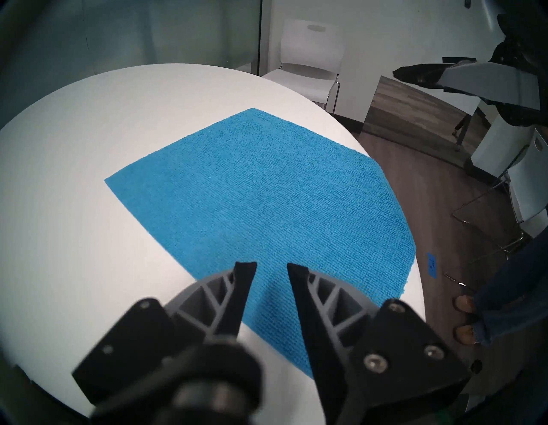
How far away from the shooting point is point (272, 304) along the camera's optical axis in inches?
5.28

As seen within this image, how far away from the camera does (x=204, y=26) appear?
37.15 inches

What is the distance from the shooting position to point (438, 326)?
79.5cm

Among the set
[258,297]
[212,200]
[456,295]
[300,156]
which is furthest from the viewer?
[456,295]

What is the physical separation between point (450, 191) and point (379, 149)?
64.2 cm

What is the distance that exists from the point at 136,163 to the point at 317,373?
247 mm

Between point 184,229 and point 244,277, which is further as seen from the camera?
point 184,229

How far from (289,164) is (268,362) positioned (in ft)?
0.612

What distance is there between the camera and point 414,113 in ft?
7.487

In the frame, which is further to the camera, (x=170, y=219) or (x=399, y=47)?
(x=399, y=47)

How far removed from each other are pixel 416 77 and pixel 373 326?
0.224 meters

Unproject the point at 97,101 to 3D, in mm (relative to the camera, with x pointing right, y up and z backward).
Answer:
(-333, 209, -329)

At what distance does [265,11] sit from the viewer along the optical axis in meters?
1.302

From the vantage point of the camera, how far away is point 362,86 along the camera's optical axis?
4.973ft

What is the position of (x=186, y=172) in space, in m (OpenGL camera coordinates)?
(-0.089, 0.040, -0.211)

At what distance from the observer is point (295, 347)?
0.389 ft

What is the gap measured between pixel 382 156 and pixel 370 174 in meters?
1.625

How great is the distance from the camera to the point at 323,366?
0.068 metres

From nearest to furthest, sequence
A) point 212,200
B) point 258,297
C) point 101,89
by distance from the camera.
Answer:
1. point 258,297
2. point 212,200
3. point 101,89

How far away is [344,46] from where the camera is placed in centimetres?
125.6

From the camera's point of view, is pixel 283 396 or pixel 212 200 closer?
pixel 283 396

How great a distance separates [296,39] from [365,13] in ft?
1.679

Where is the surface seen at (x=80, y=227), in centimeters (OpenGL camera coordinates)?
(-16.9, -1.4, -15.8)
